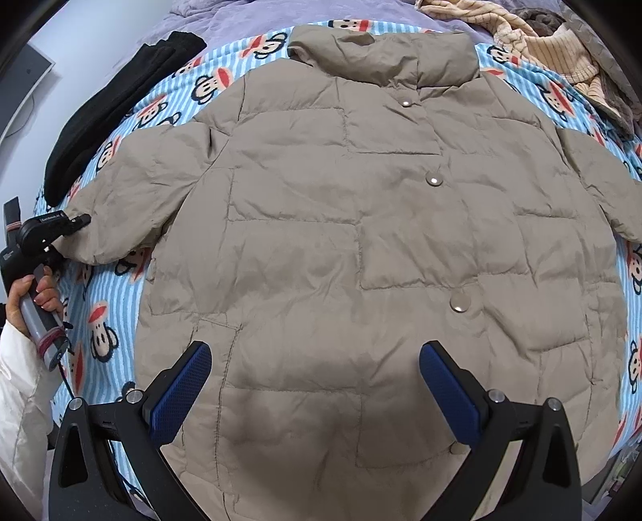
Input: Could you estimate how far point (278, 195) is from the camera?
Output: 0.185 metres
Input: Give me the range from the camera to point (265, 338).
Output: 0.155 metres
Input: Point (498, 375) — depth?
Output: 0.123 metres
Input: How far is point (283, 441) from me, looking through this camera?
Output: 0.137 metres
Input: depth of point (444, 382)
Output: 0.082 metres
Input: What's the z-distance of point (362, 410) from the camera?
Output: 0.131 metres
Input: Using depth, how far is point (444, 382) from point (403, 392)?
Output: 0.052 metres
